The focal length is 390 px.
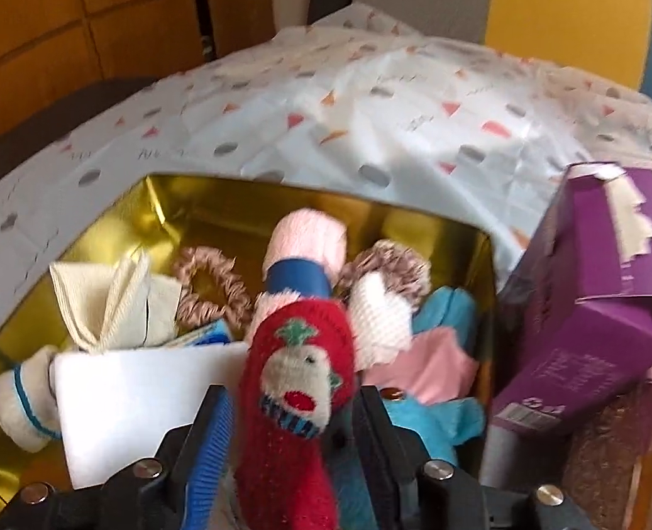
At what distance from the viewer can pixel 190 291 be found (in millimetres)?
242

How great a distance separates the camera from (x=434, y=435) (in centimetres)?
14.1

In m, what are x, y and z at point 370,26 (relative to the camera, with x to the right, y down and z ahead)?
(0.124, -0.608, 0.849)

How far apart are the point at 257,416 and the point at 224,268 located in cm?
14.3

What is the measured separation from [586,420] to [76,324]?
0.839 feet

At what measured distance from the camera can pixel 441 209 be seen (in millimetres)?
332

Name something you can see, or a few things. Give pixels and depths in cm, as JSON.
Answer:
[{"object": "gold tin tray", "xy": [99, 224], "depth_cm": 25.7}, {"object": "purple carton", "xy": [596, 306], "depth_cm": 11.9}, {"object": "white sponge block", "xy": [136, 407], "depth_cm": 13.2}]

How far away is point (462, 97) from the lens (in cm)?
46.5

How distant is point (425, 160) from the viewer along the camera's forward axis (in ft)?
1.231

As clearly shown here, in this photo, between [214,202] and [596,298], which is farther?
[214,202]

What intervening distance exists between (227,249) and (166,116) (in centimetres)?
32.2

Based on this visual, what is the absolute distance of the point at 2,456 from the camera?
0.166 meters

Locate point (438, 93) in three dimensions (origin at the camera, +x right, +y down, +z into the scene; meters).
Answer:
(0.154, -0.231, 0.470)

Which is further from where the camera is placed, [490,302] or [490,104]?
[490,104]

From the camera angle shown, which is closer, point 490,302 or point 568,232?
point 568,232

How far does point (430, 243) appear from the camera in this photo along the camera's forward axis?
10.37 inches

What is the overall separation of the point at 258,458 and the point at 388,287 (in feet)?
0.440

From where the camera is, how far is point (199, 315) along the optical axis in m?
0.224
